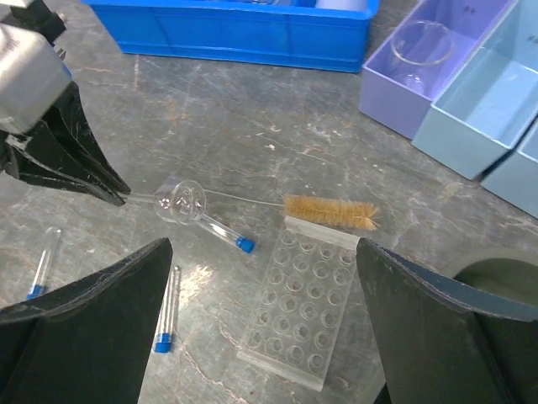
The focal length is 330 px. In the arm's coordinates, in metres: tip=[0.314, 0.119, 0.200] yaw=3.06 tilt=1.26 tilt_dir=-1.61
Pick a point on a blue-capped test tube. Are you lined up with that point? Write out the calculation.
Blue-capped test tube: pixel (171, 299)
Spot straight below the gripper: (287, 296)
Offset right in the image: about -0.118 m
Offset up in the image: about 0.000 m
Image right, in the arm's axes = (cos(yaw), sin(yaw)) = (cos(3.06), sin(3.06)) = (-0.997, 0.082)
Image up, in the arm's axes = (-sin(yaw), cos(yaw)) = (-0.082, -0.997)
Move = offset right * image right + offset up * image up = -0.118 * (-0.997, 0.082) + 0.000 * (-0.082, -0.997) = (0.118, -0.010) m
Goal = tip + move = (0.314, 0.119) + (0.118, -0.010) = (0.432, 0.109) m
Length of the move = sqrt(0.118^2 + (-0.010)^2) = 0.118 m
Lined up (within 0.02 m)? 0.118 >= 0.02, so no
